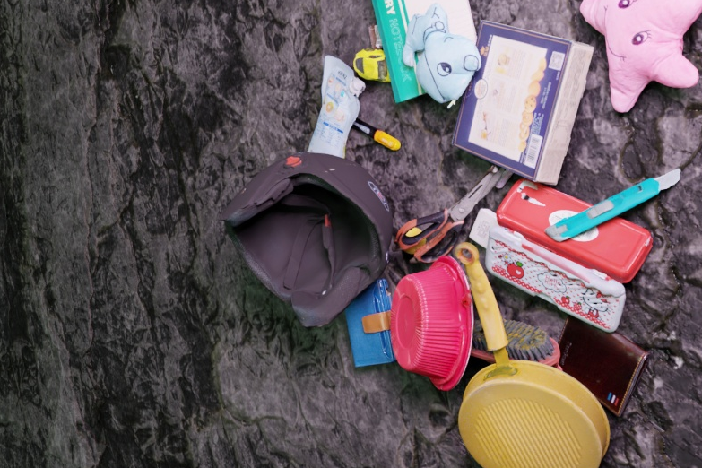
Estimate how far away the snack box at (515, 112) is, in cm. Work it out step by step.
Edges: (549, 34), (516, 174)
Real span across the view ≈ 18.9 cm
Span in pixels = √((549 - 516)² + (174 - 34)²) = 144 px
Focal length ≈ 820 px
Depth = focal length × real span / span in pixels = 820 × 18.9 / 144 = 107.6 cm
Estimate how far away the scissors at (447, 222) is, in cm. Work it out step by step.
Edges: (397, 248), (512, 174)
Real span across the view ≈ 19.3 cm
Span in pixels = √((512 - 397)² + (248 - 174)²) = 137 px
Depth = focal length × real span / span in pixels = 820 × 19.3 / 137 = 115.5 cm
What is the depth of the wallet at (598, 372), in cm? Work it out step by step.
Edges: (559, 341), (639, 377)
Real span across the view ≈ 11.3 cm
Span in pixels = √((639 - 559)² + (377 - 341)²) = 88 px
Depth = focal length × real span / span in pixels = 820 × 11.3 / 88 = 105.3 cm
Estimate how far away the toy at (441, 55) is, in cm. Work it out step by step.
Edges: (409, 24), (467, 87)
Real span across the view ≈ 12.0 cm
Span in pixels = √((467 - 409)² + (87 - 24)²) = 86 px
Depth = focal length × real span / span in pixels = 820 × 12.0 / 86 = 114.4 cm
